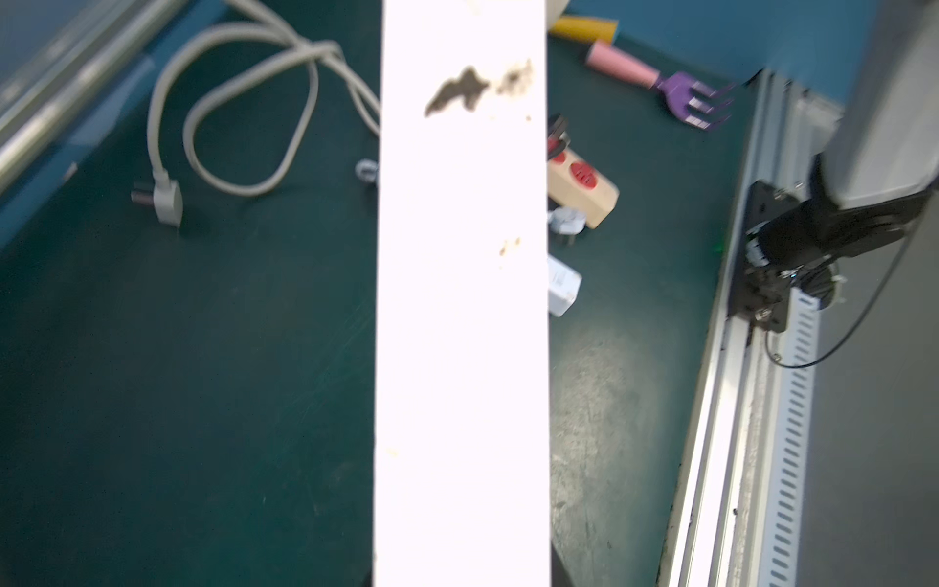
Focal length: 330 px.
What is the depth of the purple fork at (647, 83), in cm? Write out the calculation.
Real span ≈ 21.5 cm
Opposite edges: (587, 64), (723, 108)
Apparent span = sqrt((723 - 587)^2 + (108 - 64)^2) = 143 px
Depth = focal length * real span / apparent span = 330 * 21.5 / 143 = 49.6 cm
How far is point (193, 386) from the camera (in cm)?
30.5
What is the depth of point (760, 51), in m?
0.49
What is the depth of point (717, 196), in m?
0.45
